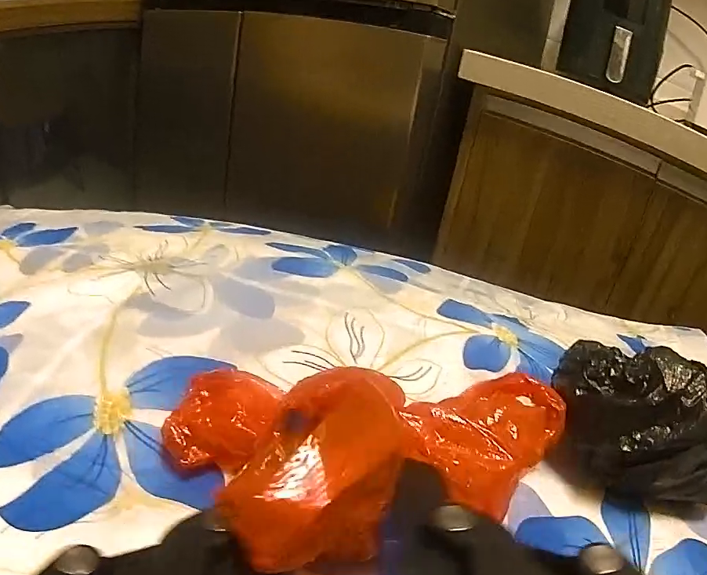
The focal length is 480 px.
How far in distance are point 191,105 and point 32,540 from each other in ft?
2.96

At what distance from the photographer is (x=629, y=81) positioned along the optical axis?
2.576ft

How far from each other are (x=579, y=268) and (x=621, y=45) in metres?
0.47

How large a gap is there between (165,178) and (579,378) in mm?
982

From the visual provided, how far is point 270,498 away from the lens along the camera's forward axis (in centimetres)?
7.9

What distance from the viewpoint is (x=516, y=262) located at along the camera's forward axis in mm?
774

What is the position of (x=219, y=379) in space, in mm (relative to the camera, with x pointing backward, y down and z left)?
(-165, 32, 48)

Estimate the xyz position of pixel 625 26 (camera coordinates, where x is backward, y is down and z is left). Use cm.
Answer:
(-75.2, -52.5, -54.3)

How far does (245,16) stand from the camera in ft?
2.40

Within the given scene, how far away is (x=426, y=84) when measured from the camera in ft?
2.11

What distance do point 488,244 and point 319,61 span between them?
40.5 cm

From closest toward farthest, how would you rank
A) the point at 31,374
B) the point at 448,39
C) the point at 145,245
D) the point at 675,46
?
the point at 31,374
the point at 145,245
the point at 448,39
the point at 675,46

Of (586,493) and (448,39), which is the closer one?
(586,493)

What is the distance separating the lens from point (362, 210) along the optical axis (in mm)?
755

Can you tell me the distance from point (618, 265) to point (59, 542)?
0.76 metres

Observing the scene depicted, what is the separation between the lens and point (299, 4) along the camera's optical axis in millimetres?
672

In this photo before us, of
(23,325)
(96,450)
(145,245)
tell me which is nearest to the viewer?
(96,450)

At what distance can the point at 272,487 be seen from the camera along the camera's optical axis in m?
0.08

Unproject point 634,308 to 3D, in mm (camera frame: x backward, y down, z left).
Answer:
(-678, 29, -448)

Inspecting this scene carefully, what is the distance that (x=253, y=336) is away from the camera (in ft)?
0.75

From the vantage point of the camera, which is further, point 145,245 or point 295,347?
point 145,245

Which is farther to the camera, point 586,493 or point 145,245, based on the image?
point 145,245

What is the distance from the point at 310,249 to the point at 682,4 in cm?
117.2
